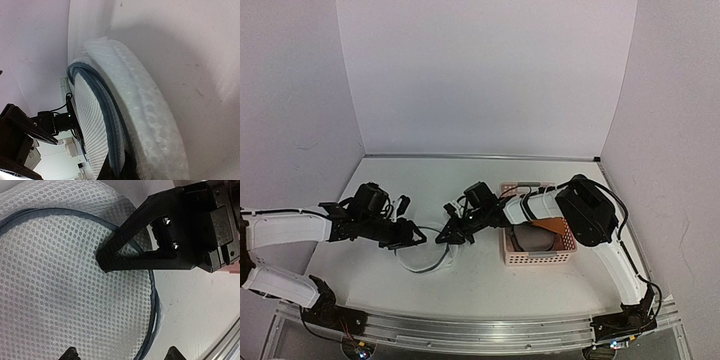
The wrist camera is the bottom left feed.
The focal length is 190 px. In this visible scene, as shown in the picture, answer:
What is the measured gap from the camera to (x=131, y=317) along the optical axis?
0.169 metres

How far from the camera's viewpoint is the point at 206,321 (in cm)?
30.9

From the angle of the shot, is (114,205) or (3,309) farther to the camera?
(114,205)

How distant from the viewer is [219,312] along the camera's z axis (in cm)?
34.2

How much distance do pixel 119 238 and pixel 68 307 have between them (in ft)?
0.225

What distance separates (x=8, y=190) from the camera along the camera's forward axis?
0.130 m

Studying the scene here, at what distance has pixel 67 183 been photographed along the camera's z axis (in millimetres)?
146

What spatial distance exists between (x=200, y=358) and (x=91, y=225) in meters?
0.308

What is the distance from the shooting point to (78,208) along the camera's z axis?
15.2 centimetres

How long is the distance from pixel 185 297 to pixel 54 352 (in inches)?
8.00

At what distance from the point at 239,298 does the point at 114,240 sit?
1.352ft

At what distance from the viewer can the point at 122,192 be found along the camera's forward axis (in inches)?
8.04

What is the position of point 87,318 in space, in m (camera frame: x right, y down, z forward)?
(-0.028, 0.041, 0.155)

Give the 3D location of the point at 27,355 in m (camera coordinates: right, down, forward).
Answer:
(-0.072, 0.067, 0.126)

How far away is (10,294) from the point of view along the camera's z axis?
0.123 metres

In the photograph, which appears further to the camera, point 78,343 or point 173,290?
point 173,290

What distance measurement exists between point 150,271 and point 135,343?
0.228ft

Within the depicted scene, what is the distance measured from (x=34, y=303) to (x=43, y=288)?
0.014m

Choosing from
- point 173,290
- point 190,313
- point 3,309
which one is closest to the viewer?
point 3,309

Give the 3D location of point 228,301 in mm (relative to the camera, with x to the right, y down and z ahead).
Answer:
(237, 72, 366)

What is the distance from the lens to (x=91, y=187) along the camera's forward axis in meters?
0.157

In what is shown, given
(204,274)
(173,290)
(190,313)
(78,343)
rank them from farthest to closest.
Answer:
(204,274), (190,313), (173,290), (78,343)
